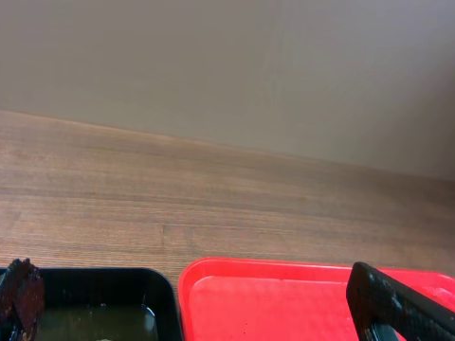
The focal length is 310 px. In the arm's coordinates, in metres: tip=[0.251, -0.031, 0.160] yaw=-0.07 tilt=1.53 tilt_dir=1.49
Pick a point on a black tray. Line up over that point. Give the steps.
Black tray: pixel (102, 287)
Spot straight below the gripper: below the image
Gap right in the image: about -0.041 m
Gap up in the image: about 0.113 m
Image right, in the arm's axes = (cos(yaw), sin(yaw)) = (cos(-0.07), sin(-0.07)) = (0.998, -0.070)
Image up, in the arm's axes = (-sin(yaw), cos(yaw)) = (0.070, 0.998)
Move = gap right * image right + gap up * image up = -0.041 * (0.998, -0.070) + 0.113 * (0.070, 0.998) = (-0.033, 0.116) m
New position = tip + move = (0.251, -0.031) + (-0.033, 0.116) = (0.218, 0.085) m
Length of the move = sqrt((-0.033)^2 + 0.116^2) = 0.121 m
Lined up before the move (within 0.02 m)? 0.121 >= 0.02, so no
